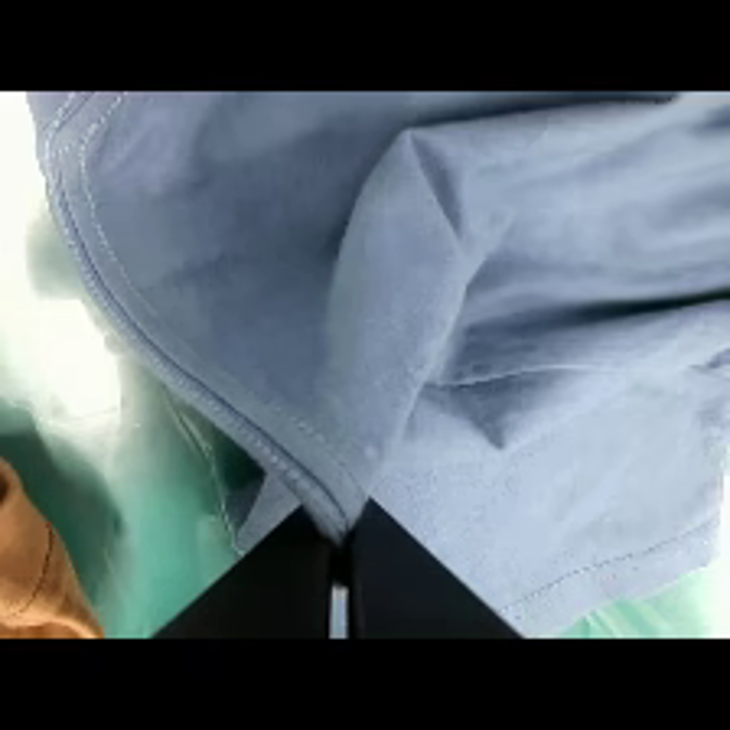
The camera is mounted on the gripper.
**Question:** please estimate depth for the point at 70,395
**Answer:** 21.9 cm

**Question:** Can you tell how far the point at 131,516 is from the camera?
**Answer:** 23.8 cm

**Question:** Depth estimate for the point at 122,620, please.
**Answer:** 25.2 cm

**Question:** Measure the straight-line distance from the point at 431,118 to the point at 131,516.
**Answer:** 14.4 cm

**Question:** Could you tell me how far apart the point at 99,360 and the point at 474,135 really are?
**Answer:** 11.7 cm

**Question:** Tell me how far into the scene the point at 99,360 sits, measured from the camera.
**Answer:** 21.7 cm

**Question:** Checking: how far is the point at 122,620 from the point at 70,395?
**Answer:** 8.1 cm

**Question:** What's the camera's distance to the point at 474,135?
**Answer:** 20.2 cm

